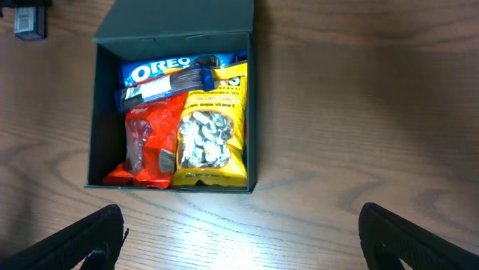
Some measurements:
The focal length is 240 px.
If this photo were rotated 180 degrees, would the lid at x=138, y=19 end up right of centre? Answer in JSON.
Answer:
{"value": "yes"}
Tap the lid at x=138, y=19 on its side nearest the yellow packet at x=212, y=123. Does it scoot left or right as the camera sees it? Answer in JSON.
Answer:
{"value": "left"}
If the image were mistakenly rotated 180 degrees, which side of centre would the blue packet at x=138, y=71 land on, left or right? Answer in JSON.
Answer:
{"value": "right"}
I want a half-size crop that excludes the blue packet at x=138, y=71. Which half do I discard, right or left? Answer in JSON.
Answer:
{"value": "left"}
